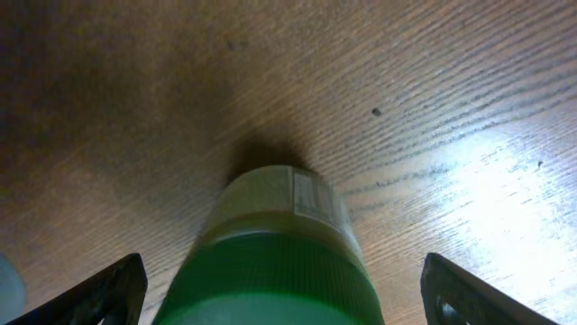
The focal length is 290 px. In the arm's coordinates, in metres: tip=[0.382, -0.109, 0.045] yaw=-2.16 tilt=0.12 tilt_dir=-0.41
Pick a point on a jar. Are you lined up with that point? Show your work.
Jar: pixel (279, 244)
Going straight down, the gripper lands at: (288, 199)
Error right in the image ~ -0.001 m
Error up in the image ~ 0.017 m (measured in the arm's xy plane; from this camera angle, the point appears below the landing spot)
Image right, in the arm's axes = (cos(yaw), sin(yaw)) = (cos(-2.16), sin(-2.16)) = (-0.556, -0.831)
Image up, in the arm's axes = (-sin(yaw), cos(yaw)) = (0.831, -0.556)
Move = error right * image right + error up * image up = -0.001 * (-0.556, -0.831) + 0.017 * (0.831, -0.556) = (0.015, -0.009) m
New position = tip + move = (0.382, -0.109) + (0.015, -0.009) = (0.397, -0.118) m
Length of the move = sqrt(0.015**2 + (-0.009)**2) = 0.017 m
Lined up (within 0.02 m)? 0.017 < 0.02, so yes
